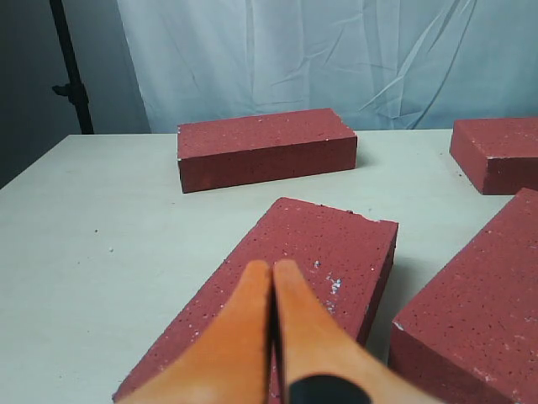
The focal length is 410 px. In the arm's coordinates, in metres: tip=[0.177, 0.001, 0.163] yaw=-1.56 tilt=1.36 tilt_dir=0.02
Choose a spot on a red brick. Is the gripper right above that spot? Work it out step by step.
Red brick: pixel (336, 247)
Where the gripper would land: below the image
Offset right in the image ≈ 0.055 m
Offset up in the image ≈ 0.185 m
Image right, in the arm's axes = (cos(yaw), sin(yaw)) = (cos(-1.56), sin(-1.56)) = (0.011, -1.000)
Image up, in the arm's axes = (-sin(yaw), cos(yaw)) = (1.000, 0.011)
Move = offset right * image right + offset up * image up = 0.055 * (0.011, -1.000) + 0.185 * (1.000, 0.011) = (0.186, -0.053) m
New position = tip + move = (0.177, 0.001) + (0.186, -0.053) = (0.363, -0.052) m
Length of the move = sqrt(0.186^2 + (-0.053)^2) = 0.193 m
Lined up (within 0.02 m)? 0.193 >= 0.02, so no
